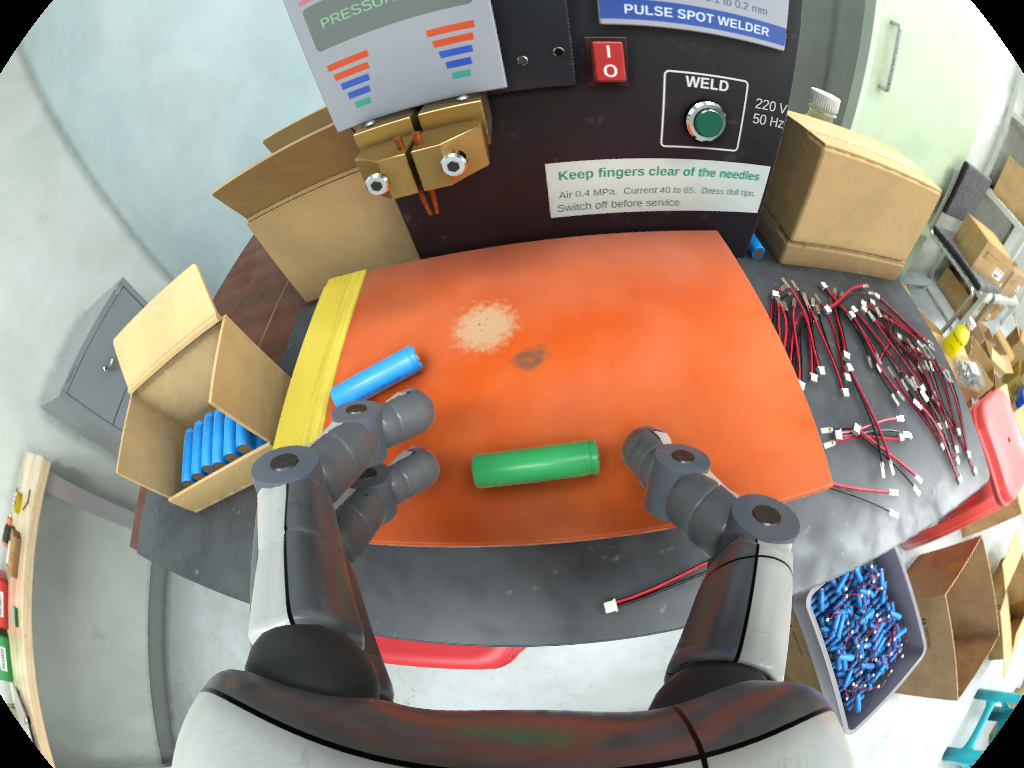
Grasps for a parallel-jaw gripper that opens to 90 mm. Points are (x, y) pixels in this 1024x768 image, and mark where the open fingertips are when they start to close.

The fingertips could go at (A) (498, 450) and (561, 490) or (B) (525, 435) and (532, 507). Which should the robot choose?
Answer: B

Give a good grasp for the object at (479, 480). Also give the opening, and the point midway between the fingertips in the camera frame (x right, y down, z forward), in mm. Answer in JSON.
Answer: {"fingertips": [[533, 429], [541, 511]], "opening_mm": 36, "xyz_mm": [10, 35, 145]}

